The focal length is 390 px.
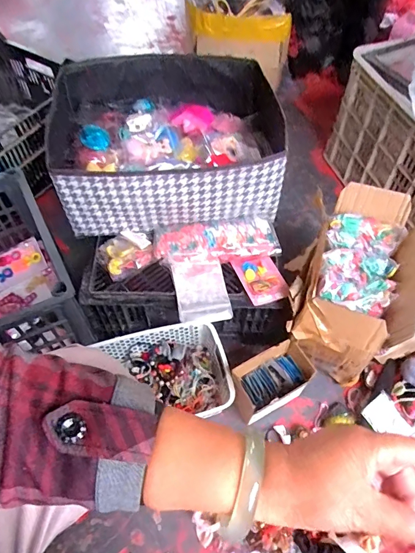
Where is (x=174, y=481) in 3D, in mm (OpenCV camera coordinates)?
(-22, 133, 239)

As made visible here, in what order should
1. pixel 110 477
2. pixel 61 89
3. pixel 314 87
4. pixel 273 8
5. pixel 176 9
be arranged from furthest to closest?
1. pixel 176 9
2. pixel 314 87
3. pixel 273 8
4. pixel 61 89
5. pixel 110 477

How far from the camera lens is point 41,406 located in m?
0.254

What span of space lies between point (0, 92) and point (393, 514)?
5.620ft

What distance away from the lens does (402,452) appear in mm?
243

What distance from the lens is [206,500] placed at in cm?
23.8

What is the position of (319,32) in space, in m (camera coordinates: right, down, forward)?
(0.363, -0.785, 1.337)

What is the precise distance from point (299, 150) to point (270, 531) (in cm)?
108.3

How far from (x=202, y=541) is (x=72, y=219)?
0.640 metres

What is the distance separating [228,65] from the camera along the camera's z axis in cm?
88.5

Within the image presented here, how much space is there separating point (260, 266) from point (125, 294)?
266mm

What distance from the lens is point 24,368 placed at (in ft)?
0.871

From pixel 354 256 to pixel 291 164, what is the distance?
553mm

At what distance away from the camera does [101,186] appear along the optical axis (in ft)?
2.201

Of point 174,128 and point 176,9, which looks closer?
point 174,128

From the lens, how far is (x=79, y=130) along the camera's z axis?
78.5 centimetres

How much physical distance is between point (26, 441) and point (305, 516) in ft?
0.596

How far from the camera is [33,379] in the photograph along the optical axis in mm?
262

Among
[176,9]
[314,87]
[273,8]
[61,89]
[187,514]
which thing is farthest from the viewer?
[176,9]

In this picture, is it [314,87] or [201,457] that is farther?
[314,87]

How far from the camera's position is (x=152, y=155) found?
2.539ft

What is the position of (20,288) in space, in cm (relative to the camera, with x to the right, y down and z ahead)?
(-41.3, 3.0, 86.5)

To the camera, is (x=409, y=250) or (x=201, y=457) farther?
(x=409, y=250)
